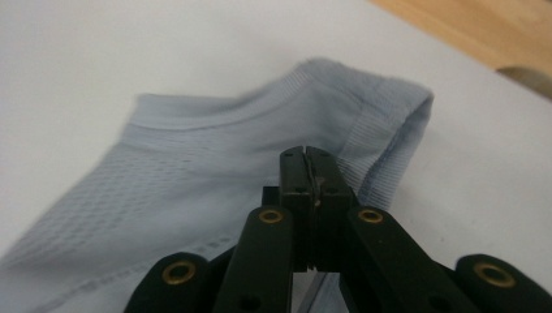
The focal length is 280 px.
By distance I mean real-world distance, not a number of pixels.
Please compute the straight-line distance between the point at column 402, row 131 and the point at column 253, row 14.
116 mm

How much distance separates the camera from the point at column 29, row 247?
104 mm

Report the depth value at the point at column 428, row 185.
135 mm

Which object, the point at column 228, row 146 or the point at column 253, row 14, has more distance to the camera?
The point at column 253, row 14

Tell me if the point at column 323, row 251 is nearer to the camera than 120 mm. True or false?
True

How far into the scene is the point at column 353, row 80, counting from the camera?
127 mm

